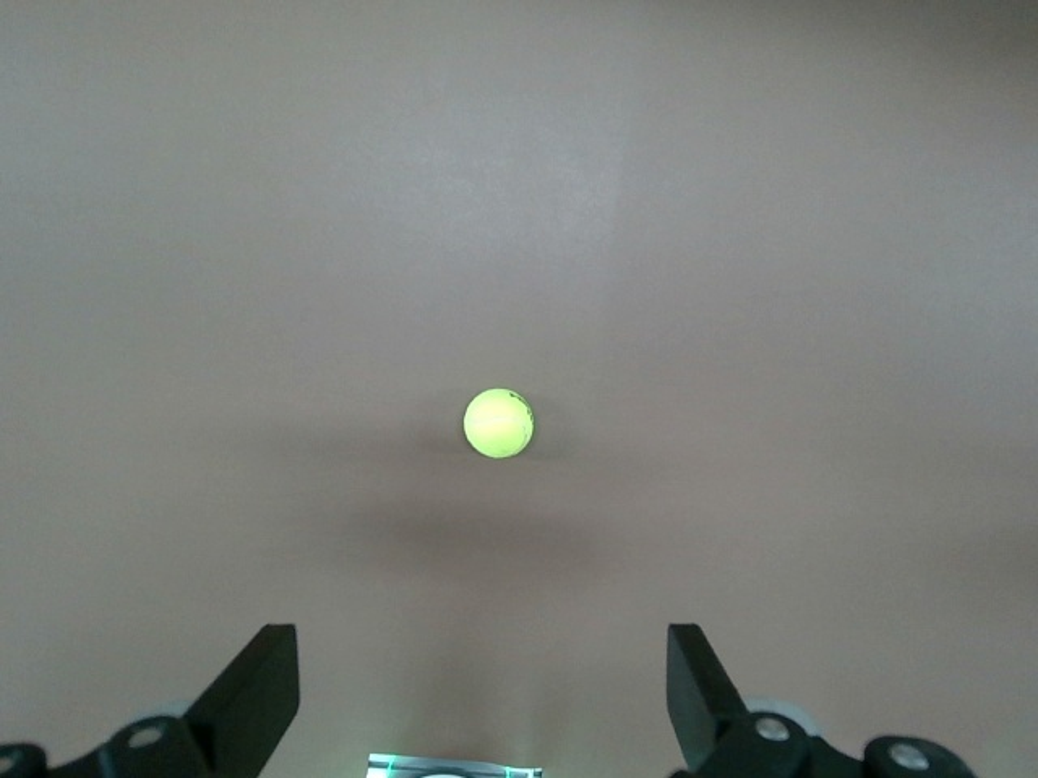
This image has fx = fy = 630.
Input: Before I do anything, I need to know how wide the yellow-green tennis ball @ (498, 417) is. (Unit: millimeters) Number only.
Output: 64
